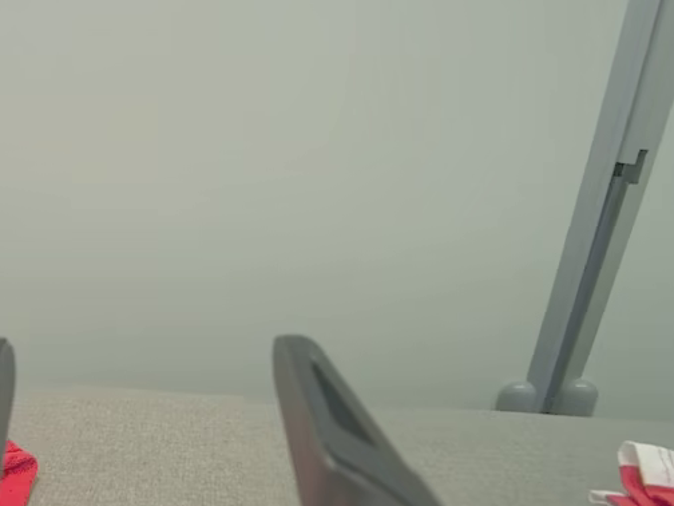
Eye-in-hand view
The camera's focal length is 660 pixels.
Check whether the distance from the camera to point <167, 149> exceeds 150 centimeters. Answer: nope
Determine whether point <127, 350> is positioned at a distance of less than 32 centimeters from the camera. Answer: nope
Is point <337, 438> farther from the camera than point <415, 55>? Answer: nope
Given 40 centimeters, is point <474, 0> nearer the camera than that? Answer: nope
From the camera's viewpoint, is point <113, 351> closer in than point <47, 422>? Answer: nope
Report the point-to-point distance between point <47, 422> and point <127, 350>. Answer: ~33.7 centimeters
